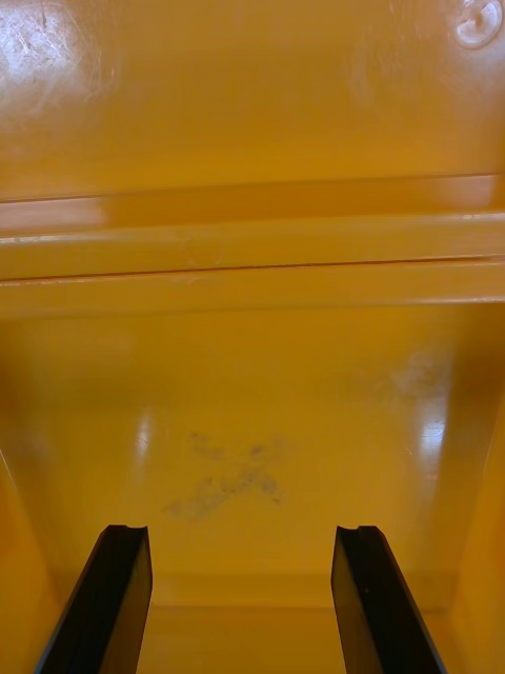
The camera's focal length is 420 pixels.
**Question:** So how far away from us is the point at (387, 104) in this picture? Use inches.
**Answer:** 6.8 inches

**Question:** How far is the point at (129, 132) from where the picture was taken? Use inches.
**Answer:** 7.1 inches

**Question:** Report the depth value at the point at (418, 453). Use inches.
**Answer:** 9.8 inches

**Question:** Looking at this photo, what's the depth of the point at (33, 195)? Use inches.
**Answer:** 7.6 inches

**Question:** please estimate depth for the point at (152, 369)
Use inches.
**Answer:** 9.1 inches

